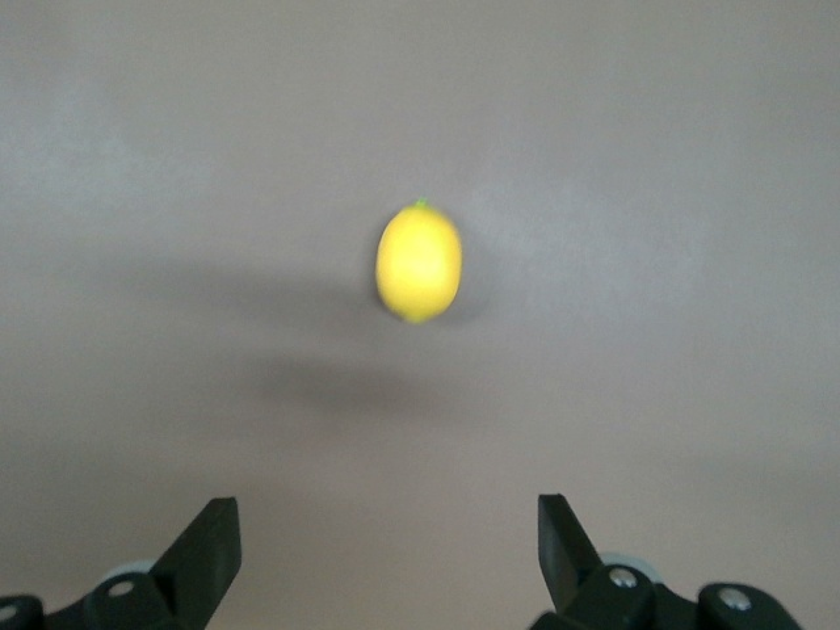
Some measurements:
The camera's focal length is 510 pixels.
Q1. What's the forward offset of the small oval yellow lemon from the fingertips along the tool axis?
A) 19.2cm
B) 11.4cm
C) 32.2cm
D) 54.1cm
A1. A

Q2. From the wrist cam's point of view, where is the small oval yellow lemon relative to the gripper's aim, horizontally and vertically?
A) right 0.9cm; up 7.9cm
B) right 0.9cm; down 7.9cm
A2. A

